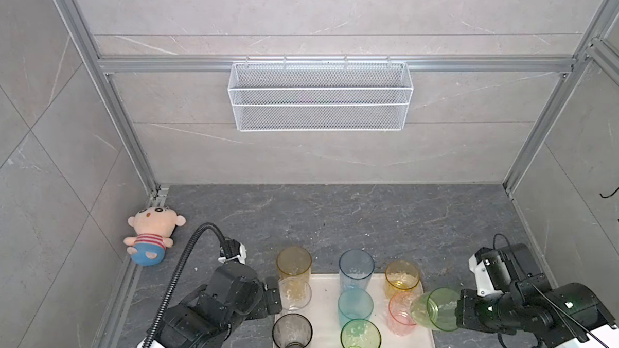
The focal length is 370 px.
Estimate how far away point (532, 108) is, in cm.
106.1
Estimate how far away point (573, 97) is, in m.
1.00
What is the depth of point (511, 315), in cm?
56.0
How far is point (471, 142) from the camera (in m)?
1.15
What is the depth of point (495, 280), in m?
0.58
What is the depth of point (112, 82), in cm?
98.7
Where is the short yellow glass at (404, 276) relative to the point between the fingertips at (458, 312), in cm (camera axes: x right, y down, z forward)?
-5.5, -3.9, 21.3
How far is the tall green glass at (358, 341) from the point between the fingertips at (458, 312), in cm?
20.7
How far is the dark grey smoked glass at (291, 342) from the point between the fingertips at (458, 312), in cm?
38.4
